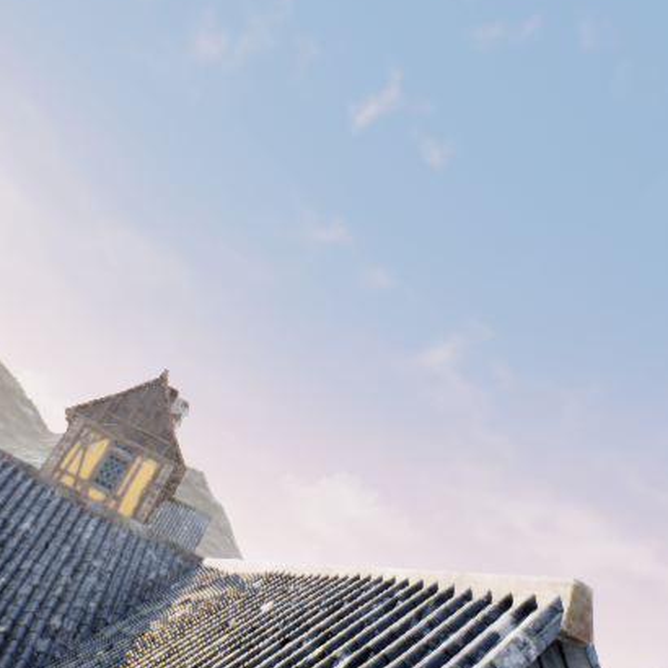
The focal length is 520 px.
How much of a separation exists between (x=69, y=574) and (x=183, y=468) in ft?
37.7

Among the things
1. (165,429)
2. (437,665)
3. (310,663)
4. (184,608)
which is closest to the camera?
(437,665)

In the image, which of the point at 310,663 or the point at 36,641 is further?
the point at 36,641

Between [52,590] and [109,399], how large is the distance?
13.0 m

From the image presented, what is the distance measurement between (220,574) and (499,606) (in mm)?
5624

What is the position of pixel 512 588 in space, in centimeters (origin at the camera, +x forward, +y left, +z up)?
(353, -116, -172)

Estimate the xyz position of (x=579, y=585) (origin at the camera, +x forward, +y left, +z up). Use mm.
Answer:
(3248, -1449, -1538)

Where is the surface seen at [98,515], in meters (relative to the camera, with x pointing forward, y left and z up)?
(8.61, 4.21, -3.26)

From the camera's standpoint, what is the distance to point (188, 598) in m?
7.07

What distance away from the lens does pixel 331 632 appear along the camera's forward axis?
3.88 metres

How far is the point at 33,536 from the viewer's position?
746 centimetres

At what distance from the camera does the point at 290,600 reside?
510 cm

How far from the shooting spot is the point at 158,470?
60.7 ft

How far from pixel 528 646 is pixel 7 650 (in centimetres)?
652

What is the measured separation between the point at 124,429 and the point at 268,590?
15.0 metres

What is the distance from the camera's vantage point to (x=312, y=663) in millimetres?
3533

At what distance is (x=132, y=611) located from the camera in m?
7.55

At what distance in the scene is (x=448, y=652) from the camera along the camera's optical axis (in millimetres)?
3090

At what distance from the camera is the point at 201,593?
7.03 metres

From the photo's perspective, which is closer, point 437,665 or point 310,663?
point 437,665

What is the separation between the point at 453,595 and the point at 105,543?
671 centimetres

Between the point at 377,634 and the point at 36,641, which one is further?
the point at 36,641

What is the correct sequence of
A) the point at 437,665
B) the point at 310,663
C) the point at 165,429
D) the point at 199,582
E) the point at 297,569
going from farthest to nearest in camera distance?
1. the point at 165,429
2. the point at 199,582
3. the point at 297,569
4. the point at 310,663
5. the point at 437,665
